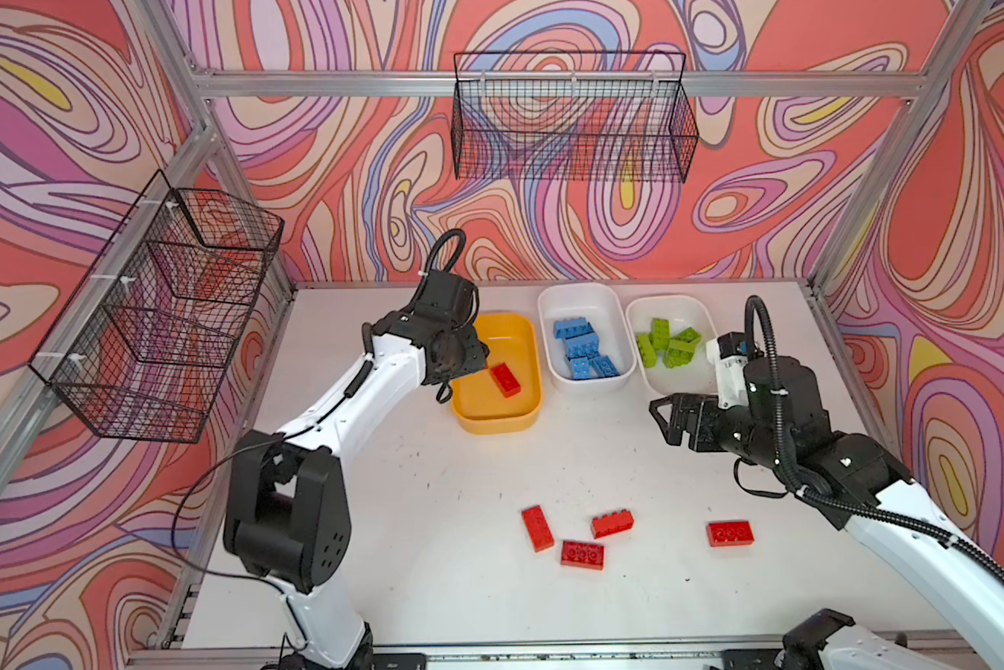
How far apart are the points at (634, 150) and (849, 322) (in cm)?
60.2
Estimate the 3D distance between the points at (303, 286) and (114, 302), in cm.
56.1
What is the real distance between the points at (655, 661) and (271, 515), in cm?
57.1
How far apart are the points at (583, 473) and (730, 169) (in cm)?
64.8
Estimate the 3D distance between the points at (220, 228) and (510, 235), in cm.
55.2
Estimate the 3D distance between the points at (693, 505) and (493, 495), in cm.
32.9
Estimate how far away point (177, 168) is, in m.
0.885
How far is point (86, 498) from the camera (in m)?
0.710
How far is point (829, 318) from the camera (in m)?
1.250
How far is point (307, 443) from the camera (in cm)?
48.9
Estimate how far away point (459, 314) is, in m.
0.736
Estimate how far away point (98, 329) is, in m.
0.685
